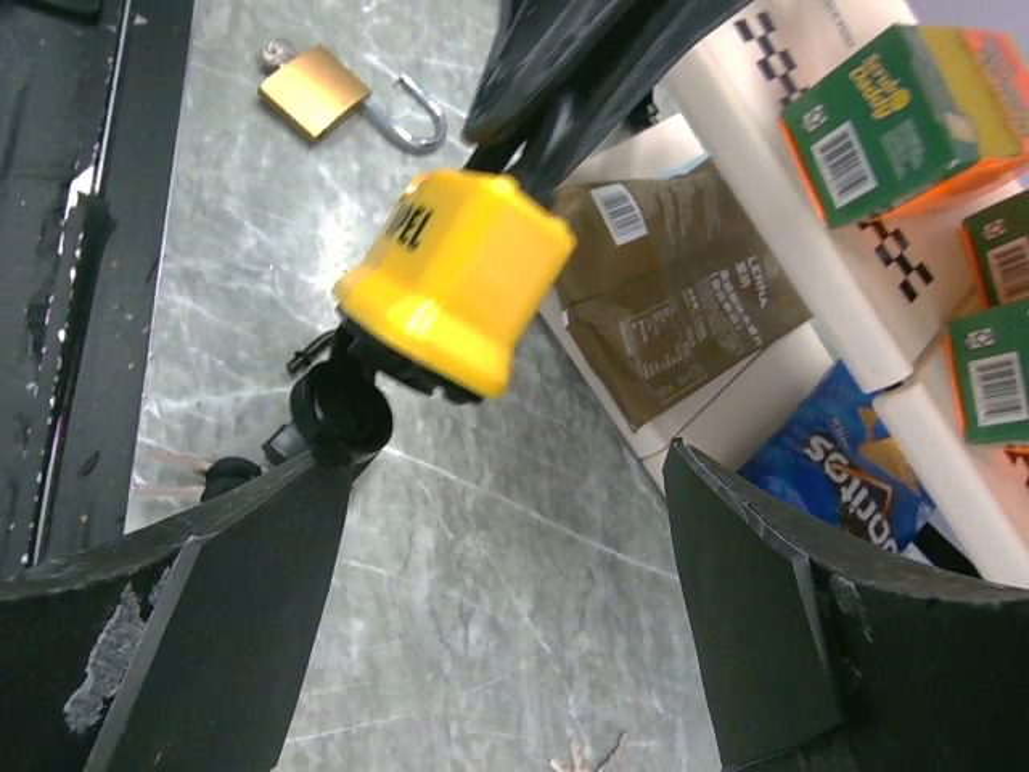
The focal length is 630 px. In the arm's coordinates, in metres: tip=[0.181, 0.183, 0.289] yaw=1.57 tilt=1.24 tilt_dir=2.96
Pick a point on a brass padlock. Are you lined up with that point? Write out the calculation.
Brass padlock: at (309, 87)
Where the gripper would land if it went straight down: (308, 541)
Gap right in the picture ≈ -0.037 m
Gap up in the picture ≈ 0.313 m
Picture right, in the arm's axes = (cos(yaw), sin(yaw)) = (cos(1.57), sin(1.57)) = (0.001, 1.000)
Picture up, in the arm's axes = (-sin(yaw), cos(yaw)) = (-1.000, 0.001)
Move = gap right · picture right + gap up · picture up = -0.037 · (0.001, 1.000) + 0.313 · (-1.000, 0.001) = (-0.313, -0.037) m
Goal = tip + move = (0.181, 0.183) + (-0.313, -0.037) = (-0.132, 0.146) m
Length of the move = √((-0.313)² + (-0.037)²) = 0.315 m
Lined up (within 0.02 m)? 0.315 ≥ 0.02, so no
